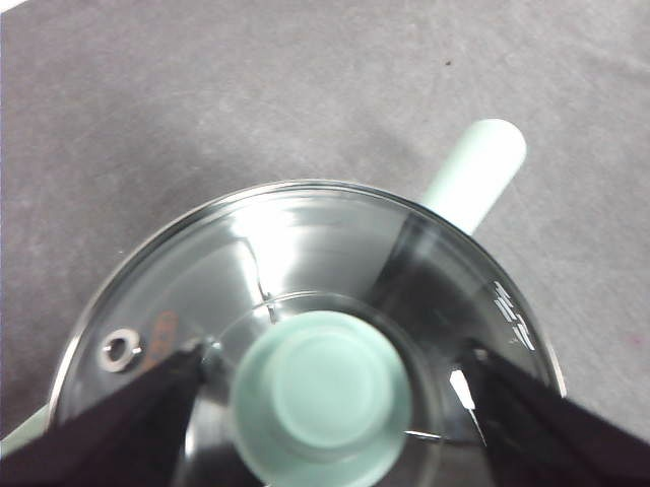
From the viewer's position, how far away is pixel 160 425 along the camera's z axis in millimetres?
98

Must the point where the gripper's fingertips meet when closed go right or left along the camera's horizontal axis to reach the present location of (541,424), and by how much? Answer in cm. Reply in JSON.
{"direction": "right", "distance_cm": 3.6}

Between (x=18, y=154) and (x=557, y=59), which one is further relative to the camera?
(x=557, y=59)

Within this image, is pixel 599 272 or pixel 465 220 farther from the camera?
pixel 599 272

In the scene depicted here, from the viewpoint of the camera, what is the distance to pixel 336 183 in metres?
0.16

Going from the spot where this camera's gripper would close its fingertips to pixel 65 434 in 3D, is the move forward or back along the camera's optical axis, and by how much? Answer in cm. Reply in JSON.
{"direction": "back", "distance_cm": 4.4}

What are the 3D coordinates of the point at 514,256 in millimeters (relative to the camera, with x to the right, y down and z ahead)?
(130, 9, 330)

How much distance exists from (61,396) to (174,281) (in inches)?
1.78

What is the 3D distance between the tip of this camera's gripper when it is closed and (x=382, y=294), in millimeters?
47

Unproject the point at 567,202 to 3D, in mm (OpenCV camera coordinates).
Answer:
(177, -31, 350)

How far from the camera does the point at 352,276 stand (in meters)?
0.17

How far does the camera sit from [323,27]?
1.319ft

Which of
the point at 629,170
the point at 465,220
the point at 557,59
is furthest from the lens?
the point at 557,59

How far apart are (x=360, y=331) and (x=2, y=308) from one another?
27.5cm

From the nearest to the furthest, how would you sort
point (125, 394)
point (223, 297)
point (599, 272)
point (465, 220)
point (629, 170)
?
1. point (125, 394)
2. point (223, 297)
3. point (465, 220)
4. point (599, 272)
5. point (629, 170)

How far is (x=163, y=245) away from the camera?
153mm

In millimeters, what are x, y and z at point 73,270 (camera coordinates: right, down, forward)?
(-168, 17, 301)

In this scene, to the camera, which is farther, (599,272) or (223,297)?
(599,272)

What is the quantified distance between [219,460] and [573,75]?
413 millimetres

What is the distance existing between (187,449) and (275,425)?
0.05 meters

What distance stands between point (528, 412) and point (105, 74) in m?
0.39

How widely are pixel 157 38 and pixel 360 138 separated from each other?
18.9cm

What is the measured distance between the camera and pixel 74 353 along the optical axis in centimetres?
14.0

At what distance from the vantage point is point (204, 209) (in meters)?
0.16

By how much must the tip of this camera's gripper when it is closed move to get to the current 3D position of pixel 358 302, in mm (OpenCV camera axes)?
(8, -8, 42)

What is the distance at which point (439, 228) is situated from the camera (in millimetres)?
166

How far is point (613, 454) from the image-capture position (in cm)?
7.0
